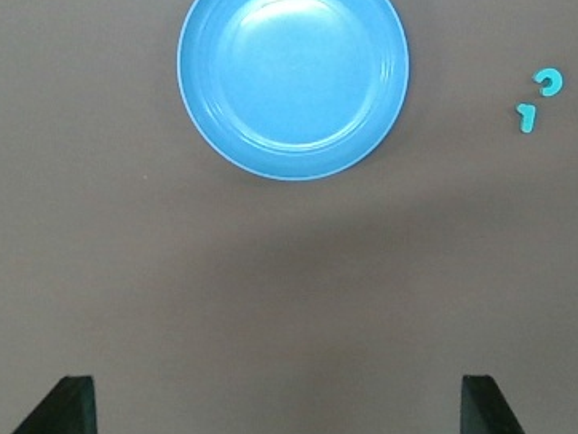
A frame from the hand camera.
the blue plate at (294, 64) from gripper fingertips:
16.0 inches
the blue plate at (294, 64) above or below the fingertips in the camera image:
above
